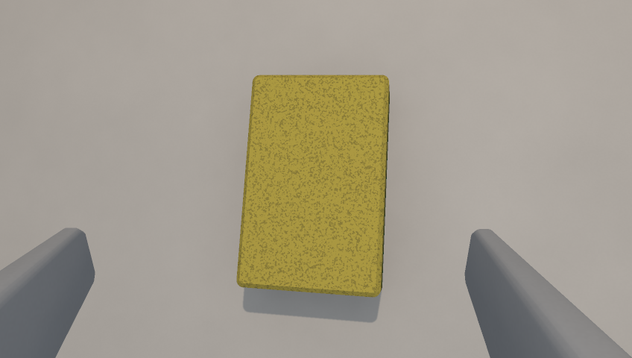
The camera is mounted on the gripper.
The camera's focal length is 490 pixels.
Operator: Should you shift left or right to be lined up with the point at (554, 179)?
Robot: Right.
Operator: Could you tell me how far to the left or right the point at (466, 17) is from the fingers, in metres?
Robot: 0.083 metres to the right.
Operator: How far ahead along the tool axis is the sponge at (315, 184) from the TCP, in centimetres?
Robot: 9.3 centimetres.
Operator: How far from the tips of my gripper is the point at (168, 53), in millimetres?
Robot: 185 millimetres.
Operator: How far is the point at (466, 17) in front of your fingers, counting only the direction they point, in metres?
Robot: 0.154 metres.
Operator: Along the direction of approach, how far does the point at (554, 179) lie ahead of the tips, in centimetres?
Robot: 10.1 centimetres.
